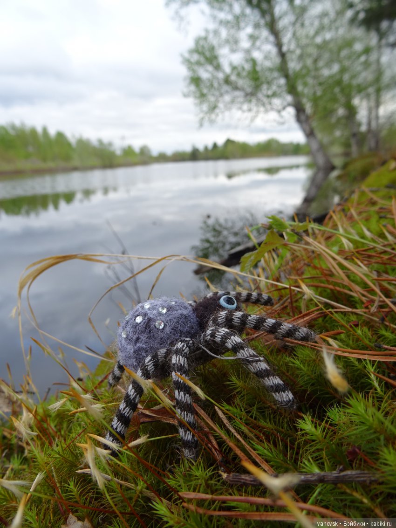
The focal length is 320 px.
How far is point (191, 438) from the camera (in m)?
0.142
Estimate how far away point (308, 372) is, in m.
0.161
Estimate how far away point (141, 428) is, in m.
0.166
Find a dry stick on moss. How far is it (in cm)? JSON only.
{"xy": [310, 477], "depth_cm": 11.2}
